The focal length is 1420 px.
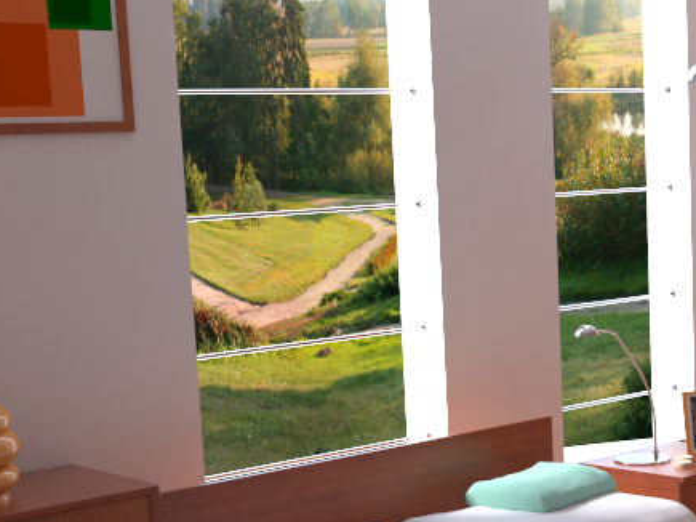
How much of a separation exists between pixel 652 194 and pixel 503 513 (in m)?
1.82

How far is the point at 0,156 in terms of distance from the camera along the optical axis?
11.1ft

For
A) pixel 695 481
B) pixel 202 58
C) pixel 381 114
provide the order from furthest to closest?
1. pixel 381 114
2. pixel 202 58
3. pixel 695 481

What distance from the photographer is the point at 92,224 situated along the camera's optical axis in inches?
140

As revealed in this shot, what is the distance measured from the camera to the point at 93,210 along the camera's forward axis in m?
3.55

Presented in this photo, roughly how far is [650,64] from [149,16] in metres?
2.16

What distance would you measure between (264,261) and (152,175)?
2.71 metres

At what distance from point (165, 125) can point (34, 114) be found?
376mm

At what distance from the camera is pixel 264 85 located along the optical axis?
6.35 metres

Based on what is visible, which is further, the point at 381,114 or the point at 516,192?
the point at 381,114

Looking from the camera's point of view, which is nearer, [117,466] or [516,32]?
[117,466]

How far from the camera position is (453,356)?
4333mm

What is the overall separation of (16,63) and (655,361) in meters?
2.74

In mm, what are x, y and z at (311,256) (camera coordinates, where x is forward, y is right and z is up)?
(6463, -169, 16)

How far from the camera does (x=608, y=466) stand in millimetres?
4104

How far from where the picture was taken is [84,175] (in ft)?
11.6

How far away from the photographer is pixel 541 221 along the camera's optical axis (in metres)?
4.57

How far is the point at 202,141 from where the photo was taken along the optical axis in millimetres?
6197

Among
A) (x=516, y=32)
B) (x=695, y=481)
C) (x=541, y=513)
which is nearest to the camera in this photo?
(x=541, y=513)

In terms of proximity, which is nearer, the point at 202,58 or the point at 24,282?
the point at 24,282

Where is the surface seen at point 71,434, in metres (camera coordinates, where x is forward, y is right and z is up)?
(3.50, -0.69, -0.43)

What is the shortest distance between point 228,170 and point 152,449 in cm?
275

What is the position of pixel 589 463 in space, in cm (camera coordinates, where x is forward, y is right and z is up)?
(417, 71, -59)
